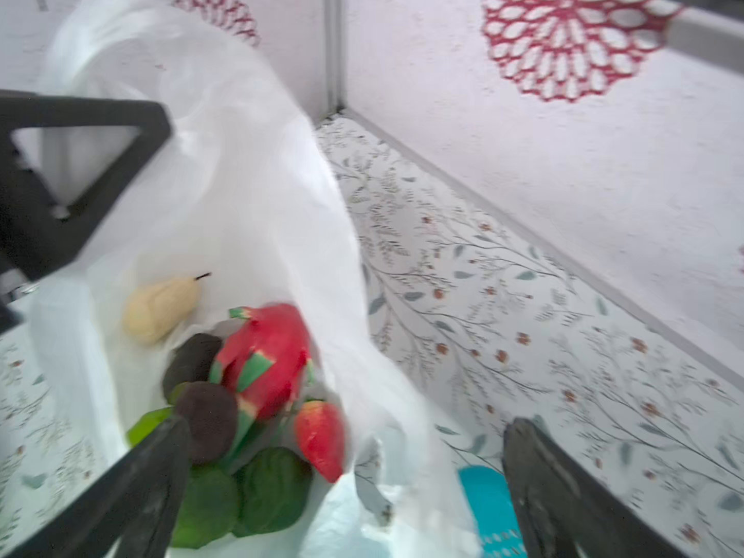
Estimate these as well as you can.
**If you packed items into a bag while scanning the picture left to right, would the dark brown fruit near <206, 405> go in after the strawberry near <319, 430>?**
no

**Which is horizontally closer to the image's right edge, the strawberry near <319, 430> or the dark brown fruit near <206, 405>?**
the strawberry

